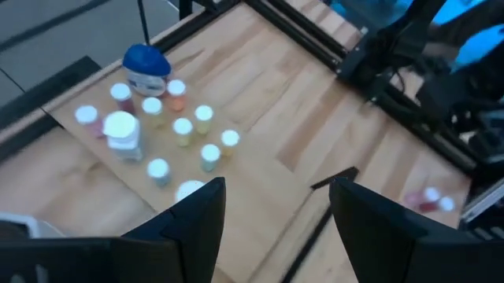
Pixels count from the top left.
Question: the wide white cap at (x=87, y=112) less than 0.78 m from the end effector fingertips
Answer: Yes.

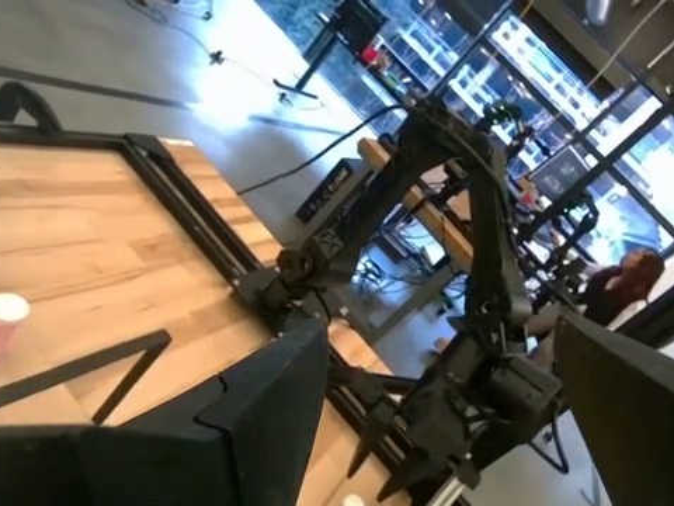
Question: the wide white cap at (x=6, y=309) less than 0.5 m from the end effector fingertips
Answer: Yes.

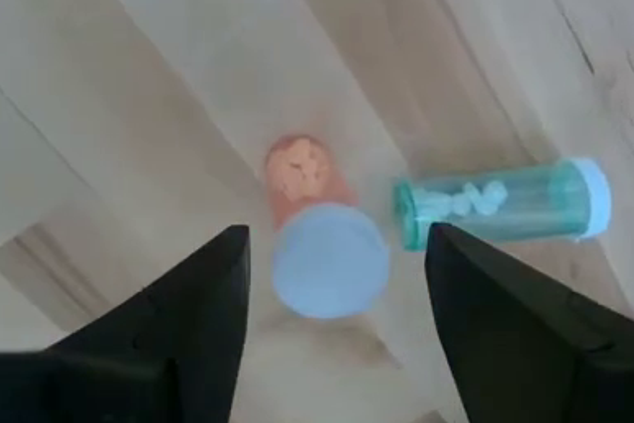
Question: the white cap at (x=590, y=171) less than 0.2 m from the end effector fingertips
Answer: Yes.

